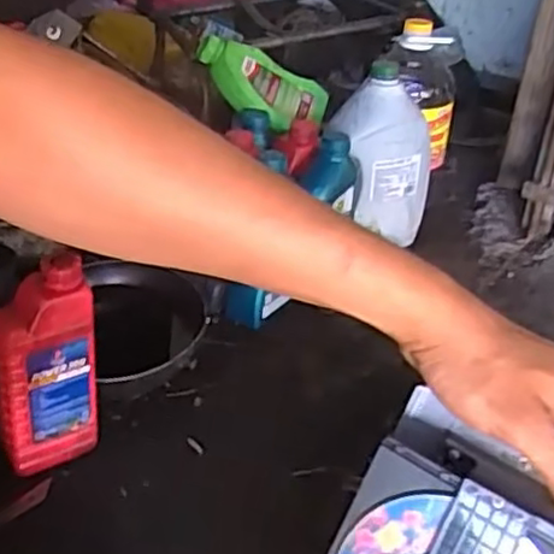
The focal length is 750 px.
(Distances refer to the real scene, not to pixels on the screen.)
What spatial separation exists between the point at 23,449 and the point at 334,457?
1.111ft

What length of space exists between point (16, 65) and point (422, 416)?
30.9 centimetres

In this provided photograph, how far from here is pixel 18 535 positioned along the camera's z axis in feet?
2.592

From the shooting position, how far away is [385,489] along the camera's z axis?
1.452 ft

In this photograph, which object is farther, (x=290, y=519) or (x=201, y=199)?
(x=290, y=519)

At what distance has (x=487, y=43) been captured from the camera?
5.906 feet

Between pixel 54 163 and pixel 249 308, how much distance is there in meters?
0.729

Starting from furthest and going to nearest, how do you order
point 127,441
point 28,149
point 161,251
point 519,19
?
point 519,19
point 127,441
point 161,251
point 28,149

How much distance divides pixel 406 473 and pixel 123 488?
0.480m

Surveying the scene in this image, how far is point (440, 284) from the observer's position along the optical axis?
42.7 cm

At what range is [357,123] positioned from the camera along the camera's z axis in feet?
3.756

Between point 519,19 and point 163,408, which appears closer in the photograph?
point 163,408

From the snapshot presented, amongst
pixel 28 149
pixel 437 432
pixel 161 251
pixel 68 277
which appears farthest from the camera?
pixel 68 277

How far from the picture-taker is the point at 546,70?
1267 mm

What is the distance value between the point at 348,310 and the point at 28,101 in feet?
0.670

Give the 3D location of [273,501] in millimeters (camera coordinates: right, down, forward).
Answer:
(-5, 232, 840)

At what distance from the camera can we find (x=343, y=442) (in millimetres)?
905

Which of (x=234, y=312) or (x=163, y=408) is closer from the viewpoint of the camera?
(x=163, y=408)

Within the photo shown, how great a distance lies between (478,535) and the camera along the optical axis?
1.396ft

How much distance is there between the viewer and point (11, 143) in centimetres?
35.0

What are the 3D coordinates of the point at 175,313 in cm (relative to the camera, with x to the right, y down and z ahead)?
(-14.7, 5.0, 110.0)

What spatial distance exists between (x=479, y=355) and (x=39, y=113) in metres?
0.262

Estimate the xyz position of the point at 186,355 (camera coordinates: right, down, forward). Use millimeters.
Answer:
(-112, 93, 941)
